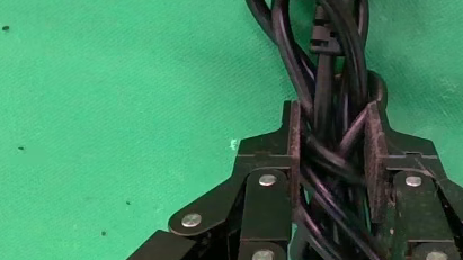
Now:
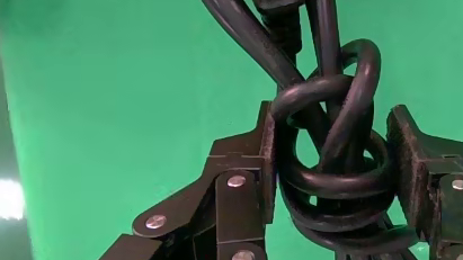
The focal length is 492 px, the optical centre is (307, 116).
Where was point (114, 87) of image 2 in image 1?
out of view
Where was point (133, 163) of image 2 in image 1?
out of view
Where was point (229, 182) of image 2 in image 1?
on the gripper
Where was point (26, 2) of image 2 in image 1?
out of view
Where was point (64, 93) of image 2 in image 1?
out of view
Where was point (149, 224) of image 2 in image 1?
on the gripper
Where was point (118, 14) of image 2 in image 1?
out of view
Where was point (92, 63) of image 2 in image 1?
out of view
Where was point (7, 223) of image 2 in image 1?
out of view
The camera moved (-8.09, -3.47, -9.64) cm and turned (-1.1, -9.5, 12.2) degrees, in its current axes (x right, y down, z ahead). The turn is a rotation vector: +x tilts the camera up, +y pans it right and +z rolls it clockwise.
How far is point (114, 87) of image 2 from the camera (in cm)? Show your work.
Match in image 1: out of view, so can't triangulate
Depth ≈ 32.8 cm
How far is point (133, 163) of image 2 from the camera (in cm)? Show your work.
Match in image 1: out of view, so can't triangulate
Depth ≈ 33.4 cm
